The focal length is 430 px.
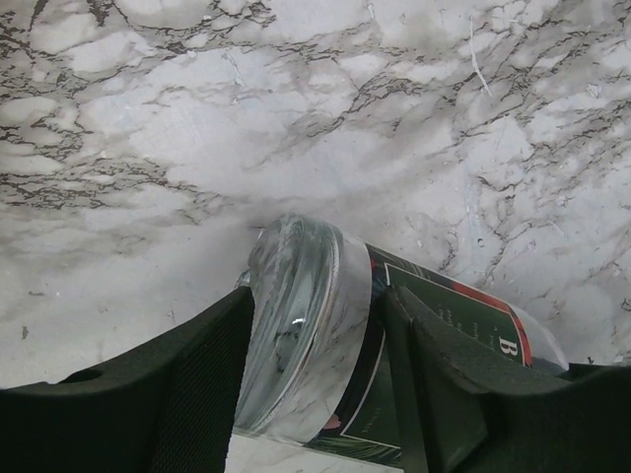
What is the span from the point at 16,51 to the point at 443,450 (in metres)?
0.216

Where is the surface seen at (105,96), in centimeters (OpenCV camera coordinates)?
(-9.3, -6.2, 19.3)

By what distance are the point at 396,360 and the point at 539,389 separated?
7.5 cm

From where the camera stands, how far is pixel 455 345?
90 millimetres

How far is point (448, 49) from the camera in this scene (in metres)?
0.223

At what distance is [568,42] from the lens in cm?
23.8

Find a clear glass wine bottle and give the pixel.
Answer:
(312, 315)

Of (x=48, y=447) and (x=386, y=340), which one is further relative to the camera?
(x=386, y=340)

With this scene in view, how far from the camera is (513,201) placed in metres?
0.250

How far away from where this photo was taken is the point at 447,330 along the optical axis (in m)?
0.099

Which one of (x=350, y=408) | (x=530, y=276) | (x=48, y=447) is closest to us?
(x=48, y=447)

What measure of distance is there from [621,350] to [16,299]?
37.4 cm

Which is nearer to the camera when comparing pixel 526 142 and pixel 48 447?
pixel 48 447

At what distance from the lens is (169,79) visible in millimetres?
198

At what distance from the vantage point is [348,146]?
0.727ft

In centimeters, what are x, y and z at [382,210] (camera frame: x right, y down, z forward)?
(3.7, -1.4, 23.2)

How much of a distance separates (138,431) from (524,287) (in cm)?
25.5

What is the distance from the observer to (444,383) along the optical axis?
0.078 m
